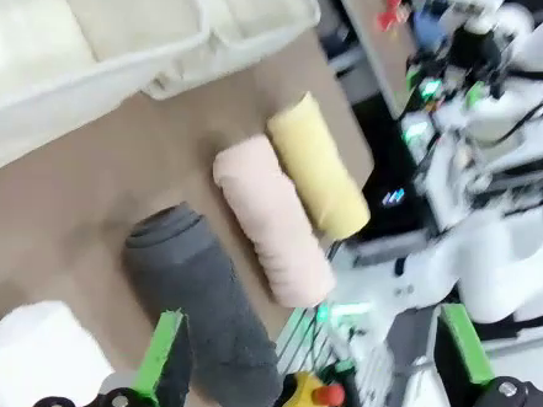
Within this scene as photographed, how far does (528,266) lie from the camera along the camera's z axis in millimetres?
695

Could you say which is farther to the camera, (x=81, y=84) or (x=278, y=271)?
(x=278, y=271)

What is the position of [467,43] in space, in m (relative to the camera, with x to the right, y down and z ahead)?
(0.291, -0.242, 0.597)

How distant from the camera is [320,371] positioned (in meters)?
0.837

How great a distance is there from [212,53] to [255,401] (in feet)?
1.102

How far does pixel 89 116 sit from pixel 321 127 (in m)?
0.357

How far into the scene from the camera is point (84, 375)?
0.252 m

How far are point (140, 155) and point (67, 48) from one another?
0.130m

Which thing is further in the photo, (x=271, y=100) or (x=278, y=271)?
(x=271, y=100)

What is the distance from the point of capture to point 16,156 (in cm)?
31.3

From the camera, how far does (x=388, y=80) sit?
174.3cm

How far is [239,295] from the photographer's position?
1.256 feet

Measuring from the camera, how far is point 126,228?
1.296 feet

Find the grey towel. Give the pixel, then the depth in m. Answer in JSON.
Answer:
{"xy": [200, 301], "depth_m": 0.359}

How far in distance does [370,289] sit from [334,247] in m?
0.169

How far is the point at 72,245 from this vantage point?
0.343 meters

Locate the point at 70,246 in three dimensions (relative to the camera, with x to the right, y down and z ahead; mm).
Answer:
(-165, 35, 341)

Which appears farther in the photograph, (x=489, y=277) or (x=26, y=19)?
(x=489, y=277)
